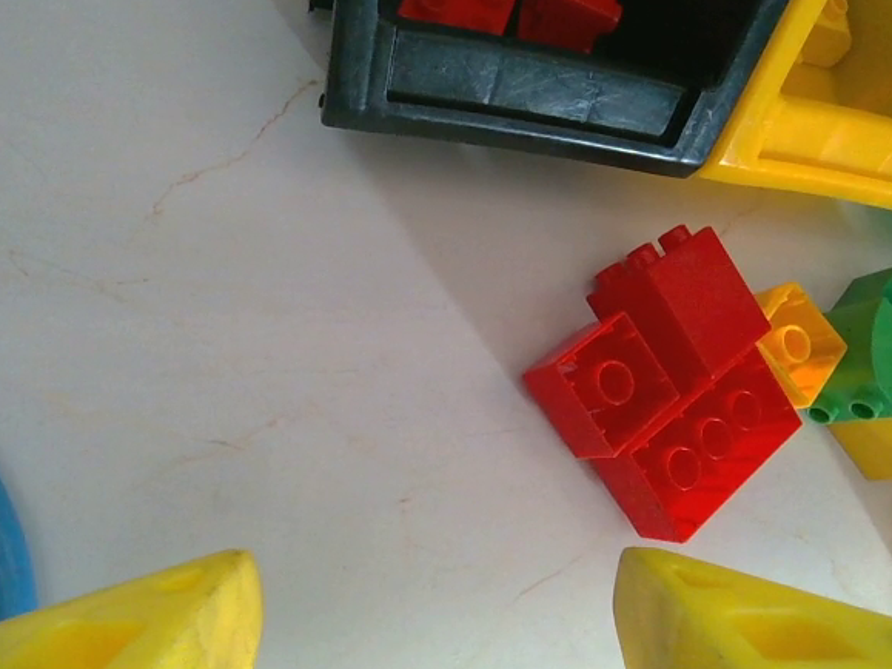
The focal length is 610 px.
To land on the green brick at (874, 383), should the yellow bin at (824, 121) move up or down on screen? Return JSON.
Answer:
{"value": "down"}
Camera stays still; the yellow bin at (824, 121) moves. Right or left to be horizontally centred? Return JSON.
Answer:
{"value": "left"}
Horizontally in the image, which side of the gripper is the yellow brick at (804, 349) on? Return JSON.
Answer:
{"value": "right"}
Should the robot move its gripper left or right to line up with the green brick at (874, 383)? Return JSON.
Answer:
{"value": "right"}
To be placed on the yellow brick at (804, 349), does the yellow bin at (824, 121) have to go down or up in the frame? Return JSON.
Answer:
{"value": "down"}
If the gripper moves 20 cm straight forward, do its fingertips undershoot the position level with the green brick at (874, 383)? Return JSON.
Answer:
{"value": false}
